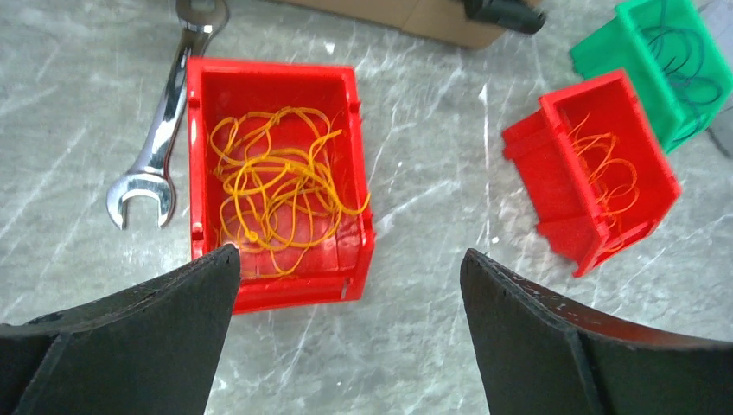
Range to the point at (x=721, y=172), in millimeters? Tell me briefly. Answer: The point at (x=721, y=172) lies at roughly 514 millimeters from the camera.
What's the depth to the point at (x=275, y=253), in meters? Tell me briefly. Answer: From the lens, the point at (x=275, y=253) is about 0.315 meters away.
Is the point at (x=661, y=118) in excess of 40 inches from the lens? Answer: No.
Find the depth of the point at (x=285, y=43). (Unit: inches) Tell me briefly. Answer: In camera coordinates, the point at (x=285, y=43) has a depth of 14.1 inches.
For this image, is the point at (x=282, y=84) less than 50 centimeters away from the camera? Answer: Yes.
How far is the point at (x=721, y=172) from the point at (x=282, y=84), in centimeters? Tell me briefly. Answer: From the point at (x=721, y=172) to the point at (x=282, y=84) it is 60.5 centimeters.
